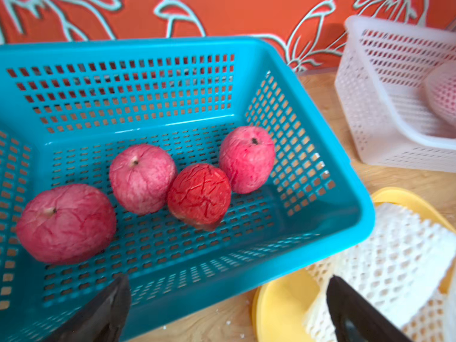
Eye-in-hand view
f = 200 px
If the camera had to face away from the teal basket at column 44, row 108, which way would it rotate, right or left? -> right
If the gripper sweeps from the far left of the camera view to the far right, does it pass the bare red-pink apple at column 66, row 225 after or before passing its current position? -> before
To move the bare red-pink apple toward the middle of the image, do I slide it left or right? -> right
